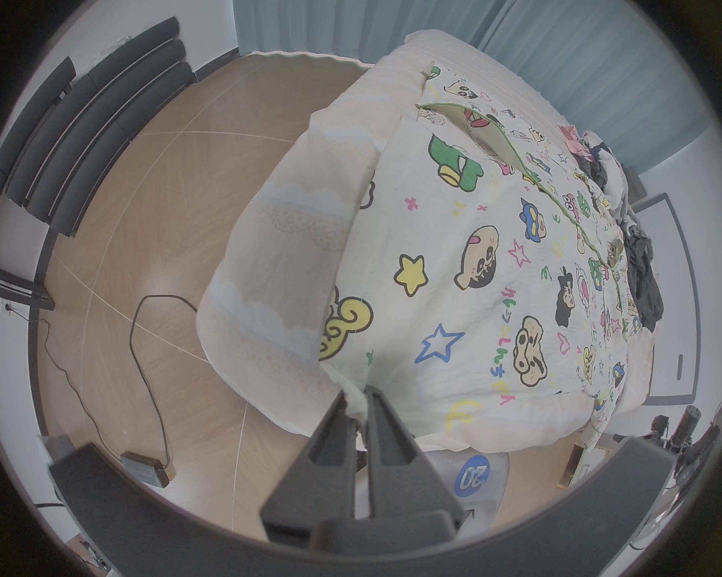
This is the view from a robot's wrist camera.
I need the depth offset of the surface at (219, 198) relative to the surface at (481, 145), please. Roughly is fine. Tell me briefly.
It's 37 cm farther away.
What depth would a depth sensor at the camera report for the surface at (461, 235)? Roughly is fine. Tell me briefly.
The camera is 11 cm from the surface at (461, 235).
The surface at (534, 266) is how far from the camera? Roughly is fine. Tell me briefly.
The camera is 12 cm from the surface at (534, 266).
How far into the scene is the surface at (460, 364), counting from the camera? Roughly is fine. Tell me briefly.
Its depth is about 9 cm.
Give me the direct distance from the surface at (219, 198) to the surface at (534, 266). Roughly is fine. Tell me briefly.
79 cm or so.
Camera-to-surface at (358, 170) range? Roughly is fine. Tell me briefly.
Approximately 12 cm.
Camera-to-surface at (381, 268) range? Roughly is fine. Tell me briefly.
Approximately 9 cm.
